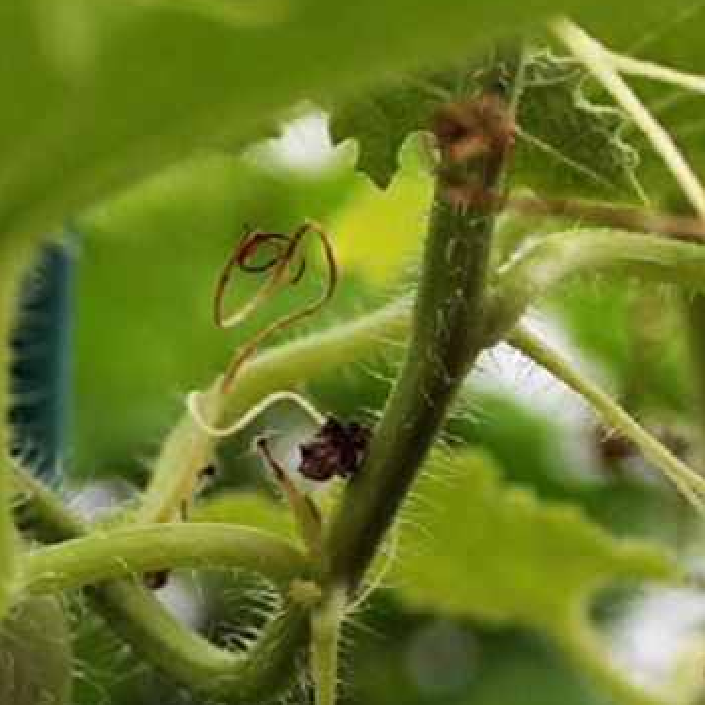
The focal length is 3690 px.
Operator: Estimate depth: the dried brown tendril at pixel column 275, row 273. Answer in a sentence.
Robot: In this image, the depth of the dried brown tendril at pixel column 275, row 273 is roughly 32.5 cm.
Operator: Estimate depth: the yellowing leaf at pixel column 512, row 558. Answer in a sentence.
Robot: In this image, the depth of the yellowing leaf at pixel column 512, row 558 is roughly 43.1 cm.
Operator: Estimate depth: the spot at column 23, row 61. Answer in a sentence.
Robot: In this image, the depth of the spot at column 23, row 61 is roughly 22.9 cm.
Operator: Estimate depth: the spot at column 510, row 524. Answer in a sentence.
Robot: In this image, the depth of the spot at column 510, row 524 is roughly 42.3 cm.
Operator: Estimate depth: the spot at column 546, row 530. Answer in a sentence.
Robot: In this image, the depth of the spot at column 546, row 530 is roughly 42.4 cm.
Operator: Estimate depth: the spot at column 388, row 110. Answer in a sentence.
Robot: In this image, the depth of the spot at column 388, row 110 is roughly 30.2 cm.
